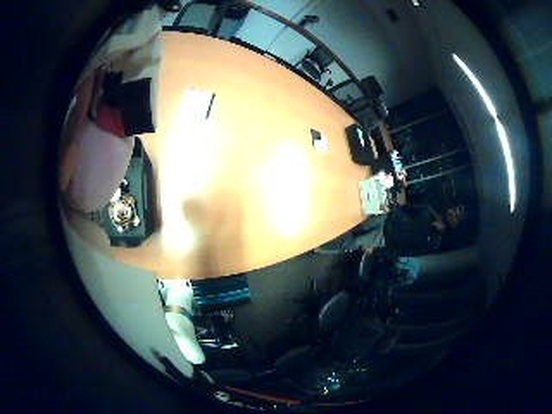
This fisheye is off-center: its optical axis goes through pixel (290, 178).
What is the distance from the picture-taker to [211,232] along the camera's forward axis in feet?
1.263

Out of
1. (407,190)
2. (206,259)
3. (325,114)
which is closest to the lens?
(206,259)

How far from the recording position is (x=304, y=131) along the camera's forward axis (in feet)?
2.702

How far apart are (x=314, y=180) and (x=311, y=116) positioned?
0.503m

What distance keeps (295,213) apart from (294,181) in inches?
6.30

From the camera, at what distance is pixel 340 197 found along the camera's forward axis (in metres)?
0.915

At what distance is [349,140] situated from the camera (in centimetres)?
121.5

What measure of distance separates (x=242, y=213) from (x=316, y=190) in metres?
0.453

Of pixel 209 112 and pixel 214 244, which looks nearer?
pixel 214 244

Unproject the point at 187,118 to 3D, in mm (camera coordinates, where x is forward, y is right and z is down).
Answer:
(401, -428, -238)

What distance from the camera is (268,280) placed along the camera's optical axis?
43.65 inches

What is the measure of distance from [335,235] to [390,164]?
3.800 feet

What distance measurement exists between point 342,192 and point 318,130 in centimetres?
51.0

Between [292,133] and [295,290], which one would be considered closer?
[292,133]

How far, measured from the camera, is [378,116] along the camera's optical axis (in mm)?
1847

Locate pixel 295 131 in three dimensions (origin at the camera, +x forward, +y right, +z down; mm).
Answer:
(772, 24, -276)

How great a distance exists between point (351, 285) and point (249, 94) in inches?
118.26

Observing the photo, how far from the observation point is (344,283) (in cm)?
179.2

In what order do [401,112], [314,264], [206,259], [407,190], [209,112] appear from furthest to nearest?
[401,112]
[407,190]
[314,264]
[209,112]
[206,259]

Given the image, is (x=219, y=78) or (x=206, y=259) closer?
(x=206, y=259)

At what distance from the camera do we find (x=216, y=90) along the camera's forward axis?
498mm

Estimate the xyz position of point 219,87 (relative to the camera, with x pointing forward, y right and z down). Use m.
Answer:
(0.513, -0.366, -0.454)

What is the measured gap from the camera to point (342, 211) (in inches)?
35.24
